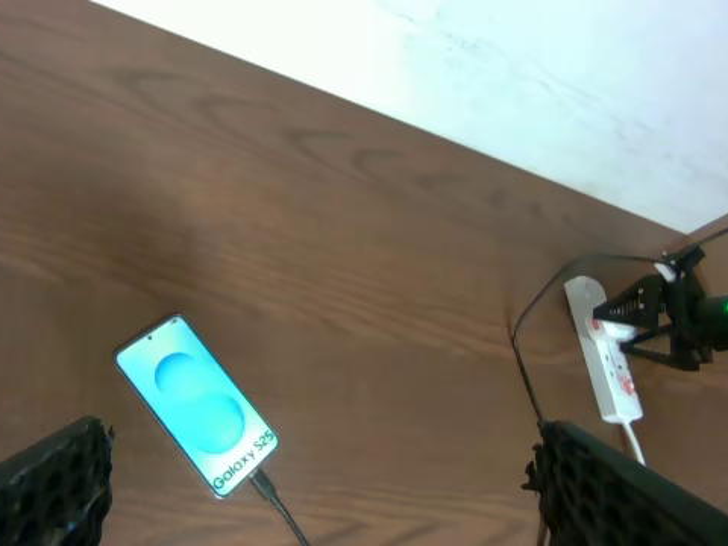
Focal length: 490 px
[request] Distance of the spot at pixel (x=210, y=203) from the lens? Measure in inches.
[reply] 19.5 inches, roughly.
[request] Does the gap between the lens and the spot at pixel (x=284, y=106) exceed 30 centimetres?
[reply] yes
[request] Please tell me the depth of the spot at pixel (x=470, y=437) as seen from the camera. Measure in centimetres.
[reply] I'd say 54.2 centimetres.
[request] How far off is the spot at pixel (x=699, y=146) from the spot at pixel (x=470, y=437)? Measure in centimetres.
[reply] Straight line: 63.8 centimetres.
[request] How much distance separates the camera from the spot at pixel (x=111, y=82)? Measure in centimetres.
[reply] 49.7 centimetres from the camera.
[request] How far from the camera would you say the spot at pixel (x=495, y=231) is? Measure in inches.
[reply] 28.8 inches from the camera.
